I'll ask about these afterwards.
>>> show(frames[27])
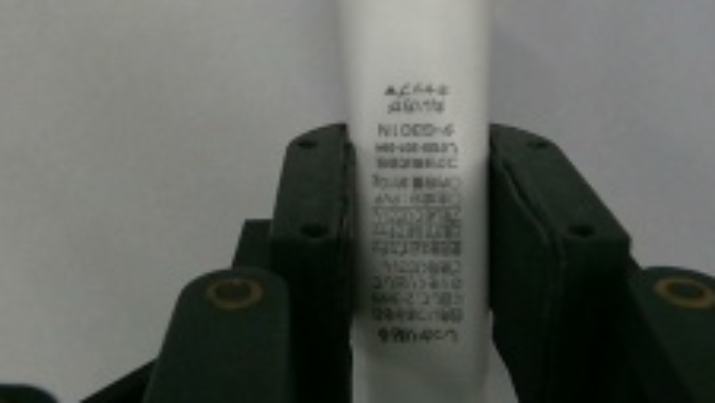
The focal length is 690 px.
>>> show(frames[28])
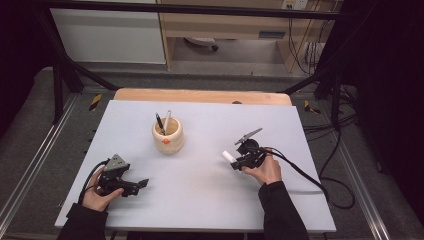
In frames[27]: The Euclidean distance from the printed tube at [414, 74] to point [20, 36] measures 4.3 inches.
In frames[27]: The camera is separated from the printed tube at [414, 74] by 3.2 inches.
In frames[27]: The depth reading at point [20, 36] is 5.9 inches.
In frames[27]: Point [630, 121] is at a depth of 5.3 inches.
